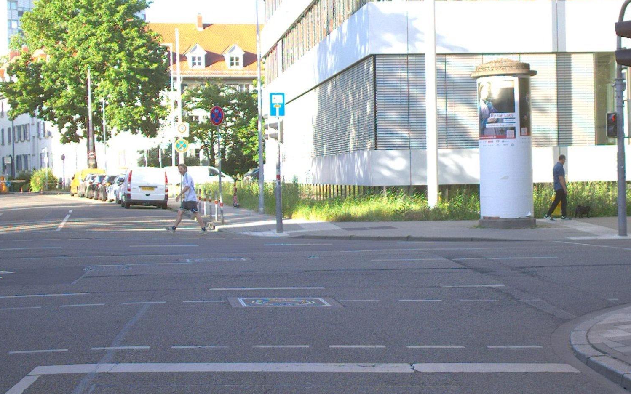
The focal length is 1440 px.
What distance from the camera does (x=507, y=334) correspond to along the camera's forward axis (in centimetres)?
1387

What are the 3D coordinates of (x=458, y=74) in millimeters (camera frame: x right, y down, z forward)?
(4673, -3992, 47317)

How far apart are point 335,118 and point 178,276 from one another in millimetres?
41506

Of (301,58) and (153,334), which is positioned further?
(301,58)

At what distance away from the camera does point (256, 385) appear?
414 inches

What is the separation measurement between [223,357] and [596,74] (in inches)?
1472

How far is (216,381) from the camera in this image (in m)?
10.8

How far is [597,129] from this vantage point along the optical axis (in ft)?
157

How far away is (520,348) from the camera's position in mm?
12820

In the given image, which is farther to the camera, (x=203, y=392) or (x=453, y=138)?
(x=453, y=138)

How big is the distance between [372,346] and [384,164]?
33.9 metres

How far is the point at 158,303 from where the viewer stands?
16.8m

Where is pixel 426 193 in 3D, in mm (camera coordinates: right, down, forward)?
(3703, -116, 48141)

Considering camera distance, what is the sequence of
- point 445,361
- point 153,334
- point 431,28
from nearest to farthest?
point 445,361
point 153,334
point 431,28

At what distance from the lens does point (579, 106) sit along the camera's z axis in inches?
1877

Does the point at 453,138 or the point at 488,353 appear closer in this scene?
the point at 488,353

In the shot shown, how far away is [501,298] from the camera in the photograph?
57.1 ft

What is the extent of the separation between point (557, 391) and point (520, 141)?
25.9 meters

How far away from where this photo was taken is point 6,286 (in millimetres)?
20149

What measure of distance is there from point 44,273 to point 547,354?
38.4ft

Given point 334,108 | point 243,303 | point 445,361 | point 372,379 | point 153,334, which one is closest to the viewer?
point 372,379

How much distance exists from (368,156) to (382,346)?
3791cm

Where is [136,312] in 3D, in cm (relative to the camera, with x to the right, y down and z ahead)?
(-195, 125, 1575)
